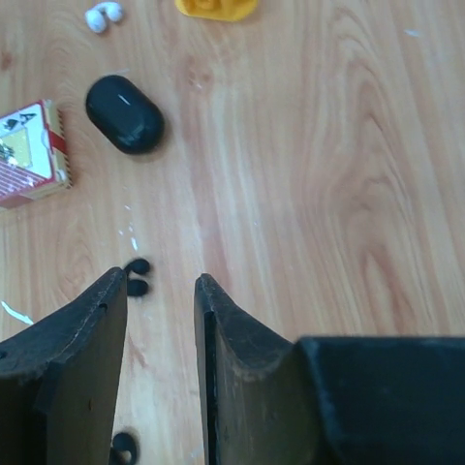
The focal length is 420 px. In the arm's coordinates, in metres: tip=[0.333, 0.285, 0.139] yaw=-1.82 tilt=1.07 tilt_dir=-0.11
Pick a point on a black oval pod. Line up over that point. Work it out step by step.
Black oval pod: at (121, 110)
Where the gripper would land: (218, 290)
Error right in the image ≈ -0.058 m
Error up in the image ≈ 0.120 m
Image right, in the arm's axes = (cos(yaw), sin(yaw)) = (cos(-1.82), sin(-1.82)) = (-0.247, -0.969)
Image up, in the arm's axes = (-sin(yaw), cos(yaw)) = (0.969, -0.247)
Move = error right · image right + error up · image up = -0.058 · (-0.247, -0.969) + 0.120 · (0.969, -0.247) = (0.131, 0.027) m
Goal = tip + move = (0.333, 0.285) + (0.131, 0.027) = (0.464, 0.312) m
Distance to move = √(0.131² + 0.027²) = 0.134 m
Lined up already (within 0.02 m)? 0.134 ≥ 0.02, so no
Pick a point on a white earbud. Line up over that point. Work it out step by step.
White earbud: at (96, 26)
Where the gripper would land: (218, 290)
Error right in the image ≈ -0.087 m
Error up in the image ≈ 0.199 m
Image right, in the arm's axes = (cos(yaw), sin(yaw)) = (cos(-1.82), sin(-1.82)) = (-0.247, -0.969)
Image up, in the arm's axes = (-sin(yaw), cos(yaw)) = (0.969, -0.247)
Move = error right · image right + error up · image up = -0.087 · (-0.247, -0.969) + 0.199 · (0.969, -0.247) = (0.214, 0.035) m
Goal = tip + move = (0.333, 0.285) + (0.214, 0.035) = (0.547, 0.320) m
Distance to move = √(0.214² + 0.035²) = 0.217 m
Lined up already (within 0.02 m)? 0.217 ≥ 0.02, so no
